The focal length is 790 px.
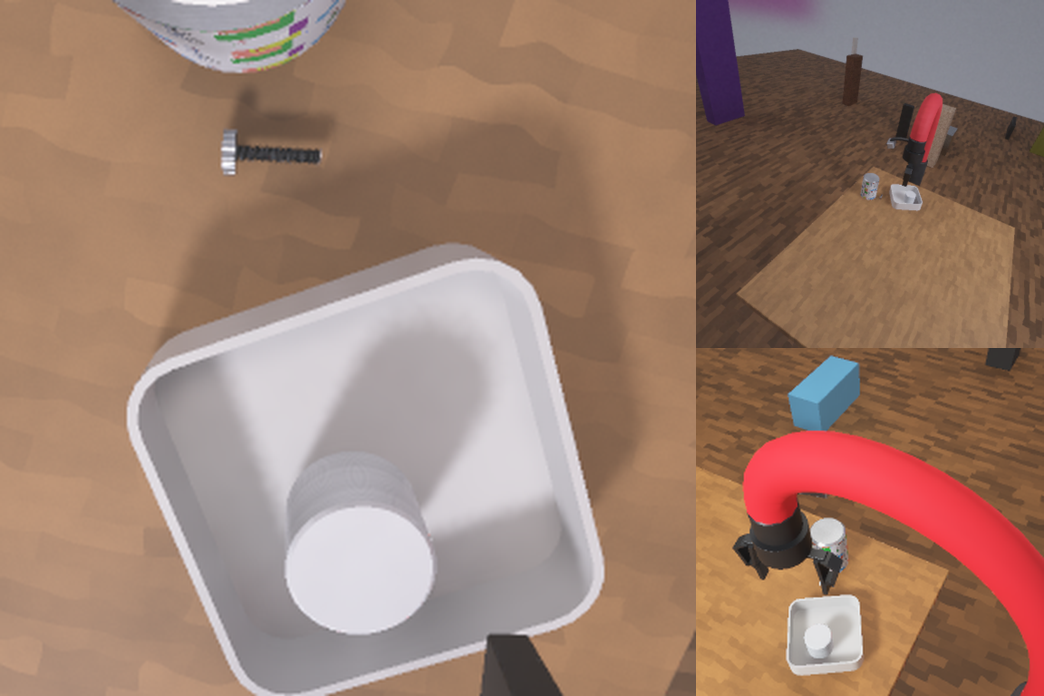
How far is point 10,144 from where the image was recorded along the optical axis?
0.265 m

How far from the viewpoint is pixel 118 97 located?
10.41 inches

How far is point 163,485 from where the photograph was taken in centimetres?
26.0

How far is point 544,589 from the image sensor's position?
0.300 meters

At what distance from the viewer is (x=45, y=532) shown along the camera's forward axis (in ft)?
0.984
